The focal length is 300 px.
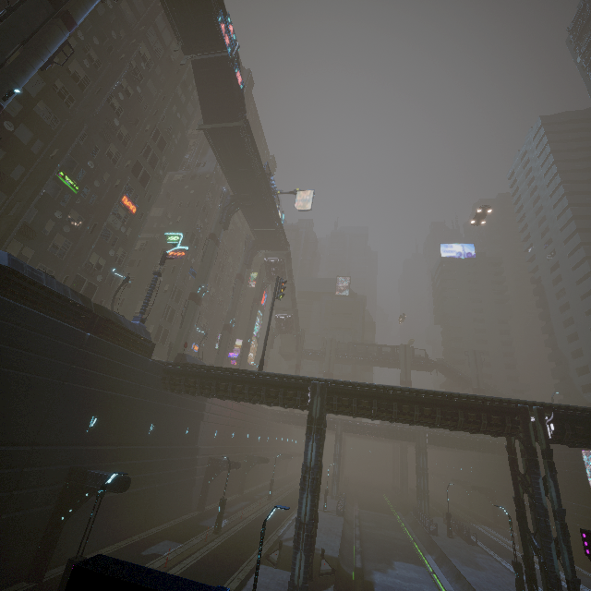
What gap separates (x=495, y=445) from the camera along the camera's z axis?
1836 inches

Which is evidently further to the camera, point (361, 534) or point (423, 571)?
point (361, 534)

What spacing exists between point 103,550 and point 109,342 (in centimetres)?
1332

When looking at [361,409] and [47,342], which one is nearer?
[47,342]

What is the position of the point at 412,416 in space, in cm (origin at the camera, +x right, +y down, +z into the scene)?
(777, 808, 1966)

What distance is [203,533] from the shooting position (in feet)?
80.3

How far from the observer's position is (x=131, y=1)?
33250 millimetres

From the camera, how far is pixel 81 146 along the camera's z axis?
26719mm

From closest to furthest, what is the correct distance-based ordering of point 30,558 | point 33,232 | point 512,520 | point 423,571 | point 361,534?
point 30,558
point 33,232
point 423,571
point 361,534
point 512,520

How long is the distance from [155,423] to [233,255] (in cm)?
4259

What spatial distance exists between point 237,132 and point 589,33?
64077 millimetres

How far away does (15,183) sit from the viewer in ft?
75.8

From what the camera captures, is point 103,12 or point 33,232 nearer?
point 33,232

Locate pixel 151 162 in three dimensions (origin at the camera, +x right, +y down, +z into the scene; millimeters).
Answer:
(-17342, -16115, 35688)

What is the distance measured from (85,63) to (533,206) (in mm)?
85970

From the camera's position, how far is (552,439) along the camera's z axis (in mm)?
18172

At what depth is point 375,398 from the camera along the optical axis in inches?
803

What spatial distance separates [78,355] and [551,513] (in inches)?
2005

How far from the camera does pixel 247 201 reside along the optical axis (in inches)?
1714

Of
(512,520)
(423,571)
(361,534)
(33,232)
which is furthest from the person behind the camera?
(512,520)

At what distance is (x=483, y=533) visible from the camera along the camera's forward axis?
40.4 meters

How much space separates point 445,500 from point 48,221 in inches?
3401

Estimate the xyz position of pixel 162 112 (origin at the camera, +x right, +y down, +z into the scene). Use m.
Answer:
(-16.61, -22.82, 36.78)
